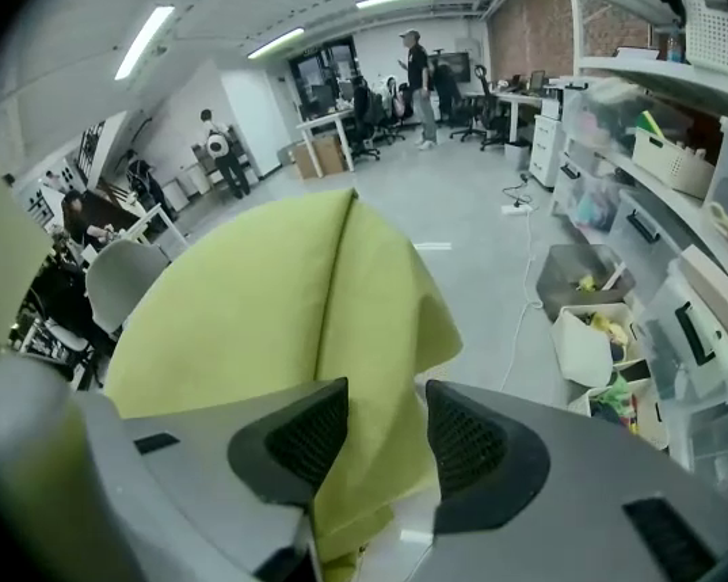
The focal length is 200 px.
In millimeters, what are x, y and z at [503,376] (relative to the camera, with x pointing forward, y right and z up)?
(618, 502, -321)

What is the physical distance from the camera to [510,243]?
99.6cm

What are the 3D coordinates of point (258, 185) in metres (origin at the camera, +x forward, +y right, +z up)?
(3.599, -2.131, 2.051)

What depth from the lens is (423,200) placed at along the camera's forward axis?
60.60 inches

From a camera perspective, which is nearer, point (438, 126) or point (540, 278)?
point (540, 278)

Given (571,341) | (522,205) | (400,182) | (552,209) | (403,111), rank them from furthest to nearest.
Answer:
(403,111)
(400,182)
(522,205)
(552,209)
(571,341)

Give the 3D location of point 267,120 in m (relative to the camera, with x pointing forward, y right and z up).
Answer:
(3.516, -2.216, 3.675)

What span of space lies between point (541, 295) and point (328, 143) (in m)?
2.79

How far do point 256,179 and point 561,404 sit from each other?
16.193 feet

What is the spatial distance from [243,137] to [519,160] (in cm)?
454.3

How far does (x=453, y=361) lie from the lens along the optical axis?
71.8 cm

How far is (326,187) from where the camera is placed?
230.4 cm

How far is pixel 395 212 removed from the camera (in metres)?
1.51

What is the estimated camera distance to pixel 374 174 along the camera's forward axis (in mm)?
2214

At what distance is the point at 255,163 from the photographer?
3507 millimetres

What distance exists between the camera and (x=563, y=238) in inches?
35.27

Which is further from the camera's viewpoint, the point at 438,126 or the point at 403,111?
the point at 438,126

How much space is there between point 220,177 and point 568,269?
5.84 meters

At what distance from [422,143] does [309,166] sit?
169.1 centimetres

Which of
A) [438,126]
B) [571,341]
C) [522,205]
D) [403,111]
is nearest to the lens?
[571,341]

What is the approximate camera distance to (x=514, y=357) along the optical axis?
0.64 meters

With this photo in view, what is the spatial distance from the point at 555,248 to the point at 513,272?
10.37 inches

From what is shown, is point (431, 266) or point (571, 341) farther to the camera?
point (431, 266)
